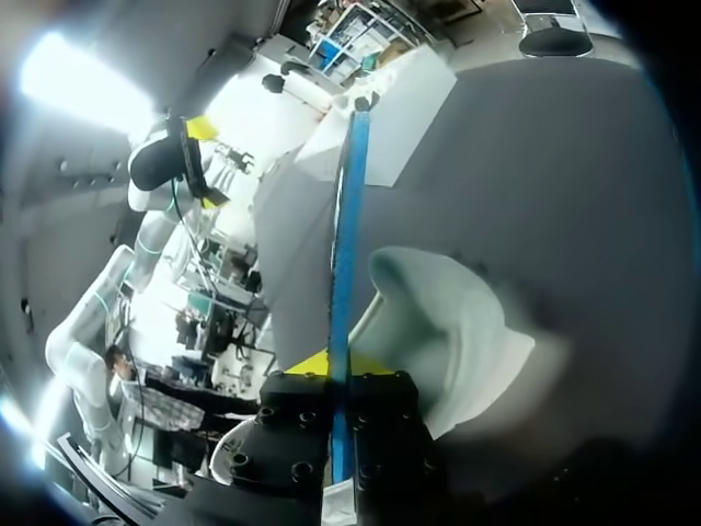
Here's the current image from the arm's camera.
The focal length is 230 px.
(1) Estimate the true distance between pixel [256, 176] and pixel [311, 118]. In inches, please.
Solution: 65.4 inches
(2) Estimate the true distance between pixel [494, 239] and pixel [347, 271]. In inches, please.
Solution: 6.4 inches
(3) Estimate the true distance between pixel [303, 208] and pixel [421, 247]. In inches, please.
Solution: 19.8 inches
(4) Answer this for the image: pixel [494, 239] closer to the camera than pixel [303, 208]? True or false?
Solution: true
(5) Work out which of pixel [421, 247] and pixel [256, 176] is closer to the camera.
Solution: pixel [421, 247]
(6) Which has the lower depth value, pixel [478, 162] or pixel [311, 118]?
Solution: pixel [478, 162]
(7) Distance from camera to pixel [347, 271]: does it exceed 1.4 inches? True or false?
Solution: true
